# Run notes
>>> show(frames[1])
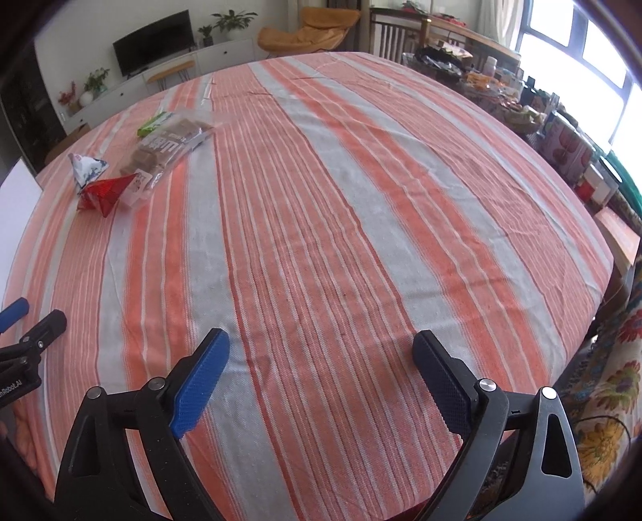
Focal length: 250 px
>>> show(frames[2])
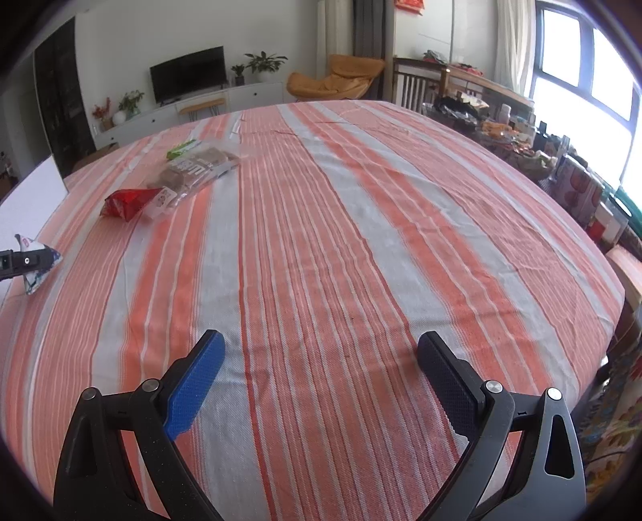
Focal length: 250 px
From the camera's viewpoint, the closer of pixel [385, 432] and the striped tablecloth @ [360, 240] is pixel [385, 432].
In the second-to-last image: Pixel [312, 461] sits 0.086 m from the camera.
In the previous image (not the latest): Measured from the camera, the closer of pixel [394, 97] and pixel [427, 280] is pixel [427, 280].
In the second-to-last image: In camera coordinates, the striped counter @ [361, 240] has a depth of 0.146 m.
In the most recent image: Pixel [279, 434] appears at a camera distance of 0.086 m.
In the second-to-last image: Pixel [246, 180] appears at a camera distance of 0.178 m.
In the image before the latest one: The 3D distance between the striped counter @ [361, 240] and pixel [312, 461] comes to 0.123 m.
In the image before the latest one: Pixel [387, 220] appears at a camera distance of 0.155 m.
